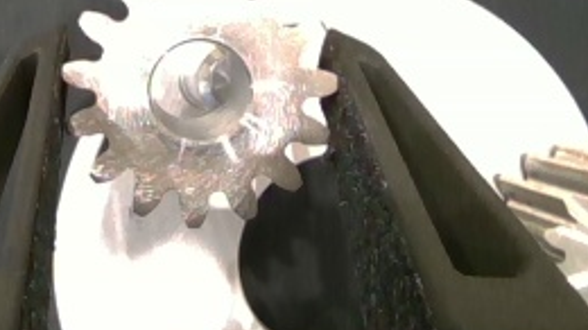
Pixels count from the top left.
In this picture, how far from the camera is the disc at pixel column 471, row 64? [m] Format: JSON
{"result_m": 0.19}
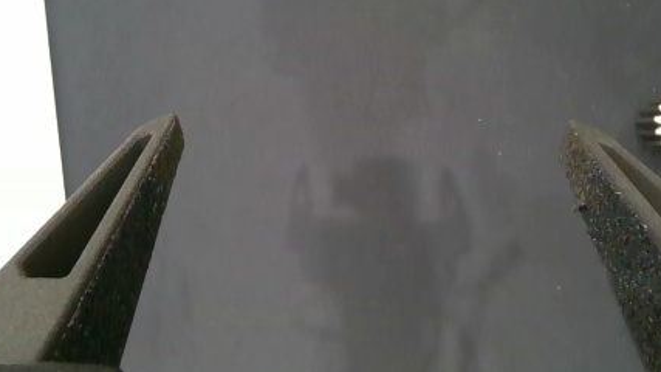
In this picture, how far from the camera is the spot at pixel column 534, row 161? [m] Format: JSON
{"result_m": 0.36}
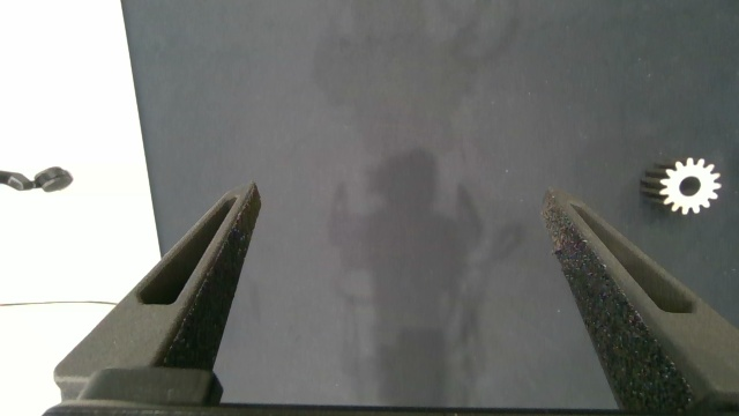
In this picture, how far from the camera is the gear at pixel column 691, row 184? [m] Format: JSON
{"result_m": 0.29}
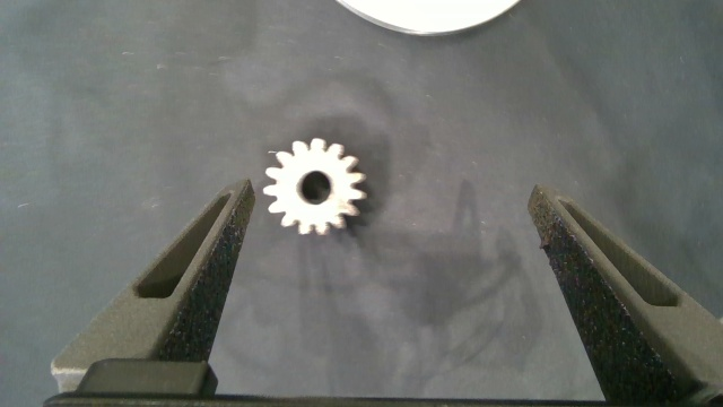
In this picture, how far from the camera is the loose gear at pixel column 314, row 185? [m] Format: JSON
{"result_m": 0.17}
